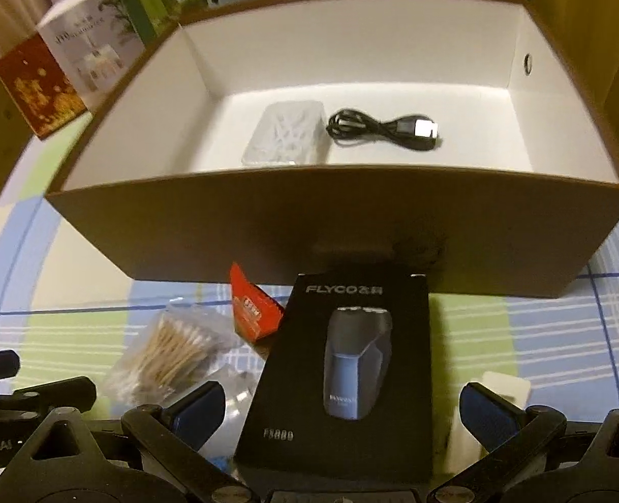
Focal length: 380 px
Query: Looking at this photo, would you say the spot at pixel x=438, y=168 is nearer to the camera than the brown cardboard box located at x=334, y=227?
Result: yes
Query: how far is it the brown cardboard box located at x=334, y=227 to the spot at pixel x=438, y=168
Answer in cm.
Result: It's about 7cm.
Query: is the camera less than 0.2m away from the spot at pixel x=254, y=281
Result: no
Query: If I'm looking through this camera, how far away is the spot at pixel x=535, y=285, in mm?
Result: It's about 213mm away.
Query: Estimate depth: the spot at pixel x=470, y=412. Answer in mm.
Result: Somewhere near 113mm.
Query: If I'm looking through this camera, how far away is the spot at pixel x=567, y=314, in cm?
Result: 22cm, roughly.
